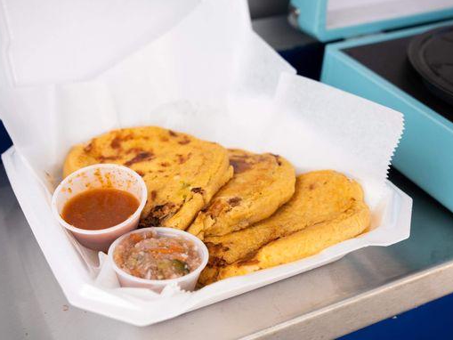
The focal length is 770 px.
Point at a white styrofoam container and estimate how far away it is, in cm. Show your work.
Location: (173, 300)
Edges: (45, 257), (408, 232)
Size in the image = √((408 − 45)² + (257 − 232)²) = 364 px
True size ≈ 23.6 cm
Distance = focal length × true size / size in the image = 770 × 23.6 / 364 = 49.9 cm
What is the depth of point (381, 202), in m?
0.56
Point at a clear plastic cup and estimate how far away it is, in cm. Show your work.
Location: (161, 283)
Edges: (112, 267), (207, 259)
Size in the image = √((207 − 112)² + (267 − 259)²) = 95 px
True size ≈ 6.1 cm
Distance = focal length × true size / size in the image = 770 × 6.1 / 95 = 49.4 cm
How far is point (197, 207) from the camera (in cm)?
54.7
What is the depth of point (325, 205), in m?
0.56
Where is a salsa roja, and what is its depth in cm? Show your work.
Location: (100, 208)
Edges: (61, 214), (139, 202)
Size in the image = √((139 − 61)² + (214 − 202)²) = 79 px
True size ≈ 5.6 cm
Distance = focal length × true size / size in the image = 770 × 5.6 / 79 = 54.6 cm
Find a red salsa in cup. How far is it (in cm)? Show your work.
Location: (157, 255)
Edges: (113, 254), (200, 258)
Size in the image = √((200 − 113)² + (258 − 254)²) = 87 px
True size ≈ 5.8 cm
Distance = focal length × true size / size in the image = 770 × 5.8 / 87 = 51.3 cm
